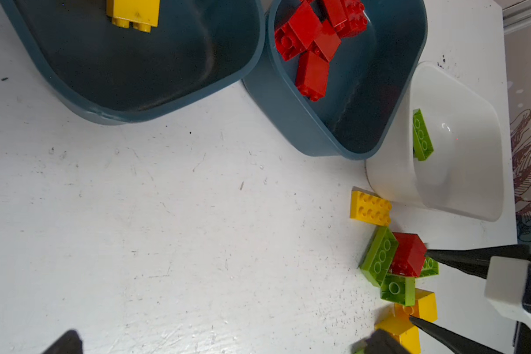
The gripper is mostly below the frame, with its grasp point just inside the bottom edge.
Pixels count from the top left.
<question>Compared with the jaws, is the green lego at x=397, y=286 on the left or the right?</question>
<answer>right</answer>
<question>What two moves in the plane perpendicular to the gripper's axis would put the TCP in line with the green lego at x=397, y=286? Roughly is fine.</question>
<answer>right by 22 cm, down by 20 cm</answer>
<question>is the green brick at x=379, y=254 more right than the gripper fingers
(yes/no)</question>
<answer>yes</answer>
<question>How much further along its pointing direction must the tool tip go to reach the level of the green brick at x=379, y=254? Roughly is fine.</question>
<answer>22 cm</answer>
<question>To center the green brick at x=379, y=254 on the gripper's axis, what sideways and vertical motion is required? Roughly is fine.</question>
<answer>right by 19 cm, down by 16 cm</answer>
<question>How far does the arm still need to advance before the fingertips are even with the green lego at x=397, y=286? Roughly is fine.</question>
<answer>21 cm</answer>
